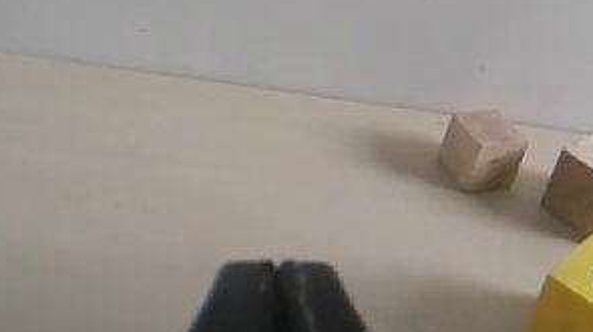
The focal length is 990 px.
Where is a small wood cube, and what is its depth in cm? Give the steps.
Pixel: (483, 151)
Edge pixels: (441, 150), (525, 150)
Span in the image = 525 − 441 = 84 px
Real span ≈ 5.7 cm
Distance = focal length × real span / span in the image = 990 × 5.7 / 84 = 67.2 cm
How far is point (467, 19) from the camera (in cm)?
71.5
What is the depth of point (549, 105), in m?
0.761
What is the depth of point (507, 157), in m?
0.672
